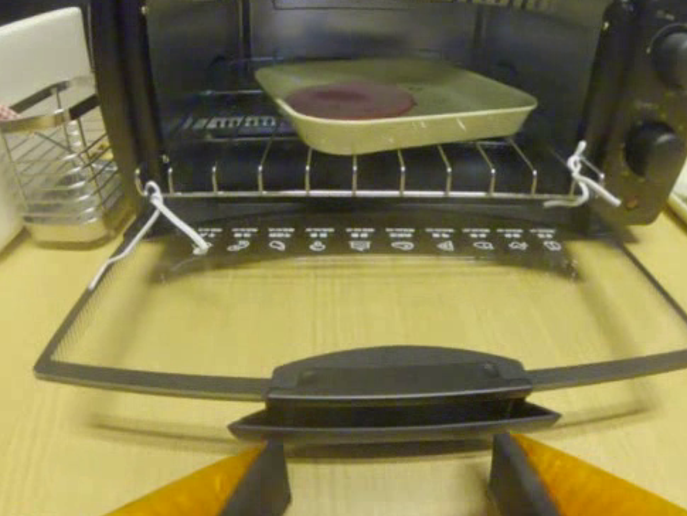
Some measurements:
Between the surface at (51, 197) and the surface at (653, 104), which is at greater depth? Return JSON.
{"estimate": "surface at (51, 197)"}

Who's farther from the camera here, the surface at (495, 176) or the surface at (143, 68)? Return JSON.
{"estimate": "surface at (495, 176)"}

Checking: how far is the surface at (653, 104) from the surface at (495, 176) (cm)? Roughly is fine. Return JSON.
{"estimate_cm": 11}

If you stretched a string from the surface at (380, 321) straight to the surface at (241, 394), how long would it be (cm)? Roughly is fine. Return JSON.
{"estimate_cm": 10}

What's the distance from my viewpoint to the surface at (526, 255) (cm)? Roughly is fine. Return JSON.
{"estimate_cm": 27}

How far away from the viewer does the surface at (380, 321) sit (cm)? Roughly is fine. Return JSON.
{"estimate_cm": 23}

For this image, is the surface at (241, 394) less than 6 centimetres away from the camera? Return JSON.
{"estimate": false}

